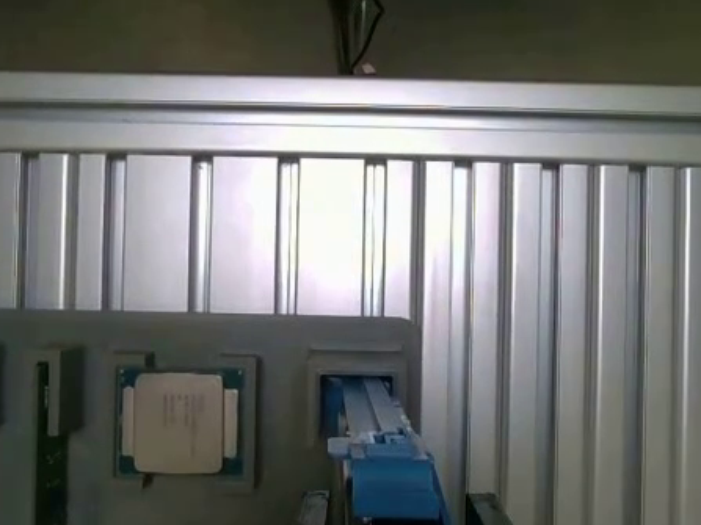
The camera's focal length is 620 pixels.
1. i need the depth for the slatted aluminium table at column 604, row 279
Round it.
28 centimeters
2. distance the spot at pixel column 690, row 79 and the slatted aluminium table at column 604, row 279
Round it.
102 centimeters
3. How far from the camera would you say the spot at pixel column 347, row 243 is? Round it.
28 centimeters
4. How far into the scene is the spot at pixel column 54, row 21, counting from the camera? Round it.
111 centimeters
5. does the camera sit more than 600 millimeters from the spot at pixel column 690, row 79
Yes
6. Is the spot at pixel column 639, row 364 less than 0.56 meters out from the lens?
Yes
